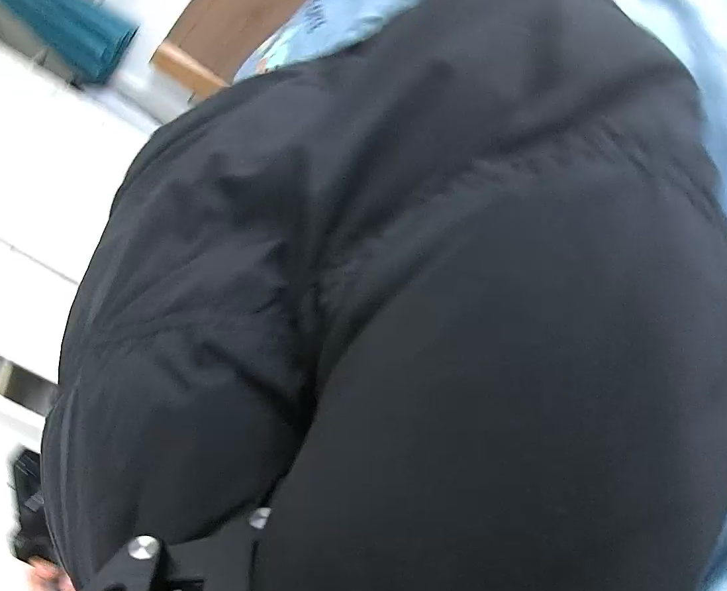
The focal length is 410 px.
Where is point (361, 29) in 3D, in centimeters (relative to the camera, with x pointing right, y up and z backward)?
(-1.3, 55.5, -71.5)

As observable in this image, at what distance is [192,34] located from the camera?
1263 millimetres

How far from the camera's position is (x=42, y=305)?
990 mm

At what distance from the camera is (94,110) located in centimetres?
130.8

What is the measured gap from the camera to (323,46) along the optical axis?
2.909ft

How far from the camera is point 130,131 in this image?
1.43 meters

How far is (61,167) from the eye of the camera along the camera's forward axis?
3.753 ft

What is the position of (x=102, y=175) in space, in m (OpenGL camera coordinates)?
(-0.999, 0.481, -1.277)

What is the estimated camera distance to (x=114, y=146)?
1.35 meters

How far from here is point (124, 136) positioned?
140.2 centimetres

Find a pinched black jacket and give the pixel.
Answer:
(459, 287)
